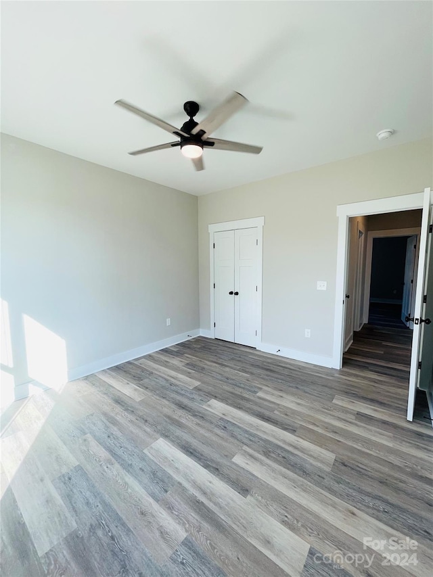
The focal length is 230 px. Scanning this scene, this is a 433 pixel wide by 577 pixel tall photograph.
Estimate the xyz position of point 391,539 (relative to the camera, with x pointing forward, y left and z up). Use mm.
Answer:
(1222, -934, -1340)

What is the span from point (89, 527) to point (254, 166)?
12.6 ft

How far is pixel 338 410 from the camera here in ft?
7.60

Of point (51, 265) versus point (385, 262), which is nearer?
point (51, 265)

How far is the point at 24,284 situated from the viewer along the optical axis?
2.58m

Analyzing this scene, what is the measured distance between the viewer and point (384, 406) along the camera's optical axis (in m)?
2.38

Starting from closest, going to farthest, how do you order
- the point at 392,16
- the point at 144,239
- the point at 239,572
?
the point at 239,572
the point at 392,16
the point at 144,239

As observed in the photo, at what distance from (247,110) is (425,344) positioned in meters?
3.05

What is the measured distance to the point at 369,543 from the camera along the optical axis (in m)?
1.21

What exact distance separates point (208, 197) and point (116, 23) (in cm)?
315

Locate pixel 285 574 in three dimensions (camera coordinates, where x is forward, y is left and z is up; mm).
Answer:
(1085, -329, -1357)

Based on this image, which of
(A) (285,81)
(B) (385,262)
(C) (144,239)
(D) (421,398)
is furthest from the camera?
(B) (385,262)

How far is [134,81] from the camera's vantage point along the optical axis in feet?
5.72

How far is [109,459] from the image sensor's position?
5.78 ft

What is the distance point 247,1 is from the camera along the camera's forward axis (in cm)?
121

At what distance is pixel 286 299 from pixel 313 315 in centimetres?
47

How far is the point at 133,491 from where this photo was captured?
1.51 m

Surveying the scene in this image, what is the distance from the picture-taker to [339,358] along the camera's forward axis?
3215mm

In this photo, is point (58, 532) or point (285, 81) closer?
point (58, 532)

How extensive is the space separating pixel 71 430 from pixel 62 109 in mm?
2892

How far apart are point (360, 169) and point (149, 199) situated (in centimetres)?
304

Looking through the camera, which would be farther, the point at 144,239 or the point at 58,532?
the point at 144,239

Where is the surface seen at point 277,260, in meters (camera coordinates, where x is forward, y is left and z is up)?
(3.68, -0.98, 0.45)
